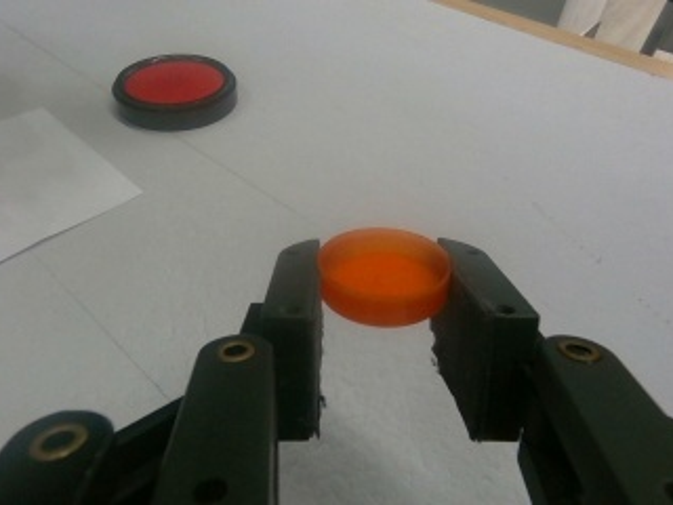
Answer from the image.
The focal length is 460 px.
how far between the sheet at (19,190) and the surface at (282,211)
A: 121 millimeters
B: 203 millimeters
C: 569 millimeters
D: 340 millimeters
A: 121 millimeters
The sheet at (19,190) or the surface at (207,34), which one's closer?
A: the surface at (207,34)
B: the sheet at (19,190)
B: the sheet at (19,190)
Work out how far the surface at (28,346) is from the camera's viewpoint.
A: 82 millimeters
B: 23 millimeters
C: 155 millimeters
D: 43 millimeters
C: 155 millimeters
